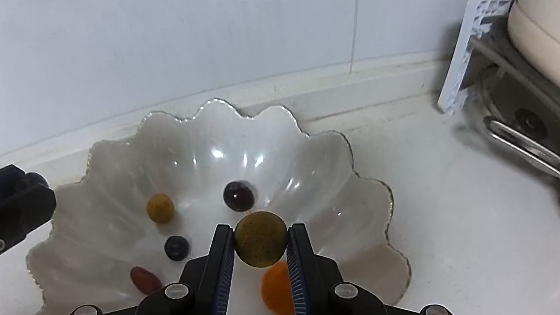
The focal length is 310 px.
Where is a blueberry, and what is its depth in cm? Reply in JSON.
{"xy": [176, 247], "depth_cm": 24.4}
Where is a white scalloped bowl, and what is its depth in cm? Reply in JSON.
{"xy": [303, 177], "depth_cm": 26.5}
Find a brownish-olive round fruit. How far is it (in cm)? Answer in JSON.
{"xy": [259, 235], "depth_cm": 11.2}
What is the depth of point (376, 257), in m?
0.191
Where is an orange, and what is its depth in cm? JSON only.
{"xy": [276, 285], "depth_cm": 20.0}
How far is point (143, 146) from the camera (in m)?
0.280
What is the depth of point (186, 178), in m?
0.292
